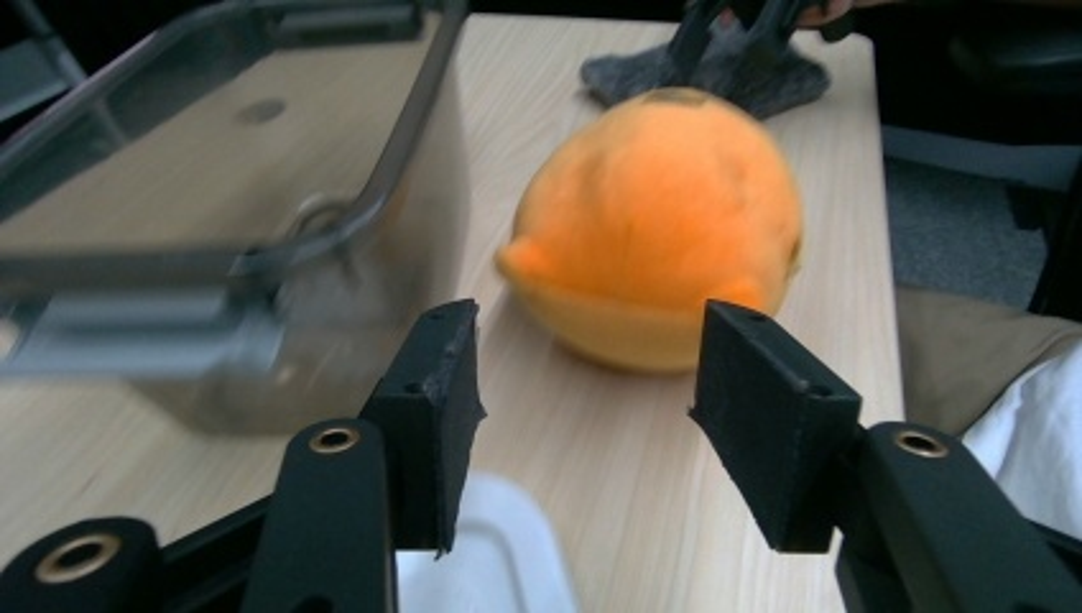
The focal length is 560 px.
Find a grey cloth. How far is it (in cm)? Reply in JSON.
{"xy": [771, 90], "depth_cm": 41.4}
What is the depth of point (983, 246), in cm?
123.3
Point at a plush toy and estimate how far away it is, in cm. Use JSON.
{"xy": [654, 231], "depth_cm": 20.5}
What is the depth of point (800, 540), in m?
0.07
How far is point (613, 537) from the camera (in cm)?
22.0
